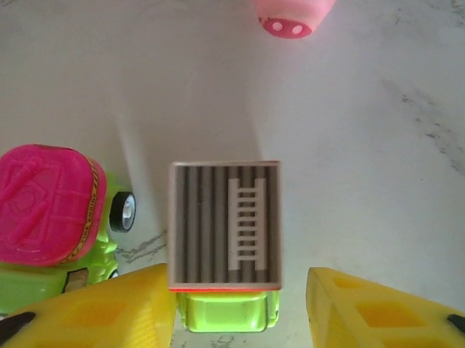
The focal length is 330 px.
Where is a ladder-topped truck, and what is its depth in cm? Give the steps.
Location: (225, 225)
Opposite edges: (168, 247), (280, 246)
Apparent span = √((280 − 168)² + (247 − 246)²) = 112 px
Actual span ≈ 2.5 cm
Depth = focal length × actual span / apparent span = 330 × 2.5 / 112 = 7.4 cm
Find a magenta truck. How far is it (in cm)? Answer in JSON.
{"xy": [37, 204], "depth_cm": 7.5}
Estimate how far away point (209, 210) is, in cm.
7.4
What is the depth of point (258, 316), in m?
0.083
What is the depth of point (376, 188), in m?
0.112
